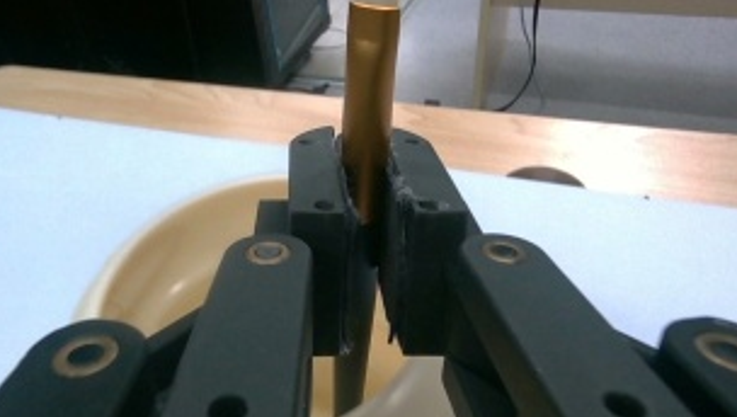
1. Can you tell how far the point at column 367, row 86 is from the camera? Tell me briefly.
3.7 inches from the camera.
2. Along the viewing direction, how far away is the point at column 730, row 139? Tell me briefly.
Approximately 13.7 inches.
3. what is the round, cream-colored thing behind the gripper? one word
bowl
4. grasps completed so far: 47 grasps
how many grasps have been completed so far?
47 grasps
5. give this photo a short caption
gripper holding a gold-ended stick
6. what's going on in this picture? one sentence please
a dark robot gripper is holding a slim gold and dark stick upright over a cream-colored bowl on a table with a pale blue-white covering.
